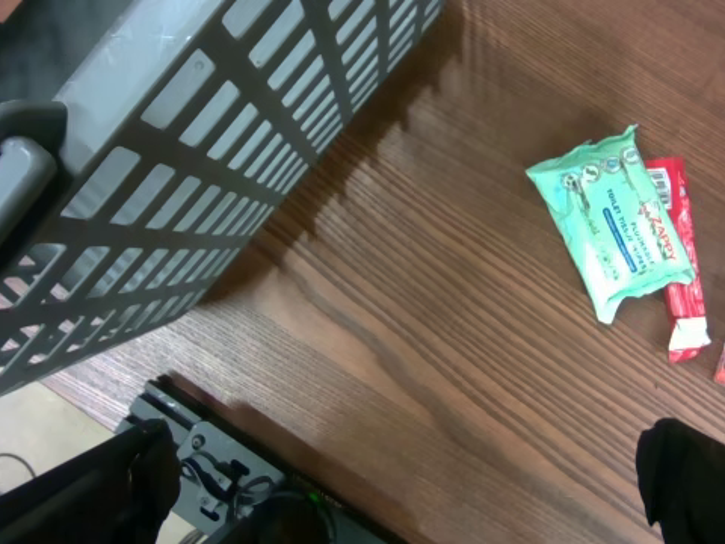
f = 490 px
For the TCP to reach the grey plastic lattice basket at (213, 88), what translation is needed in the TCP frame in m?
=> left by 0.064 m; up by 0.056 m; forward by 0.096 m
Is the red packet at (666, 168) less than 0.5 m from the gripper's fingertips?
=> yes
